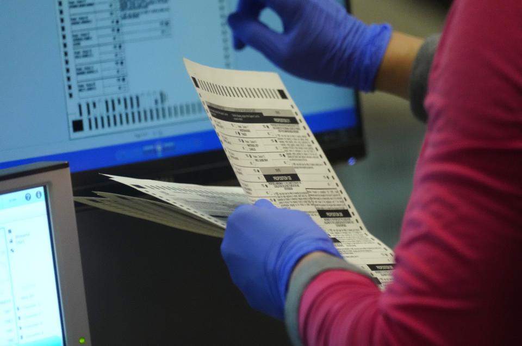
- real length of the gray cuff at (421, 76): 9.3cm
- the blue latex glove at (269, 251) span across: 9.5cm
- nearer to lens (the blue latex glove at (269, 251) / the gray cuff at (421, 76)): The blue latex glove
